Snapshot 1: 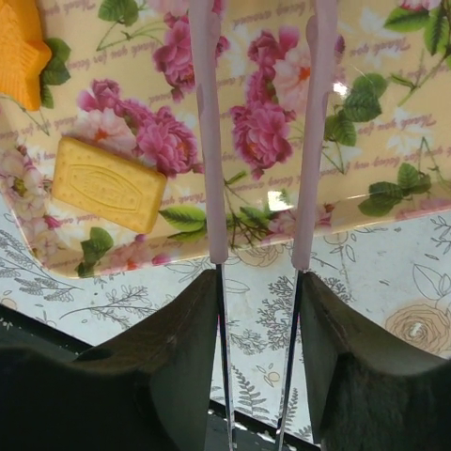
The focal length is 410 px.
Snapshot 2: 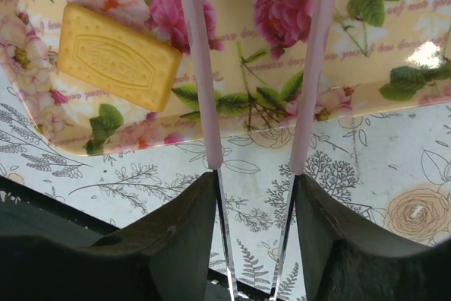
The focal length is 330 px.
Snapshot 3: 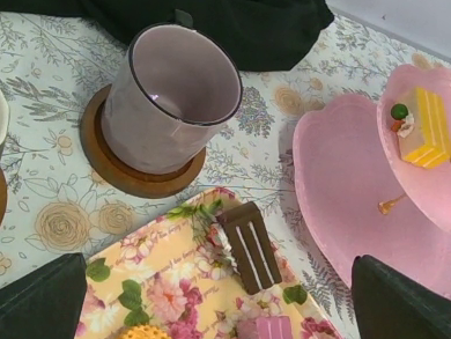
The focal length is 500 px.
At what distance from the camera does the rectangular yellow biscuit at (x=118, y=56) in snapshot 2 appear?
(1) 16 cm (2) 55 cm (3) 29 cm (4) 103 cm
(1) 16 cm
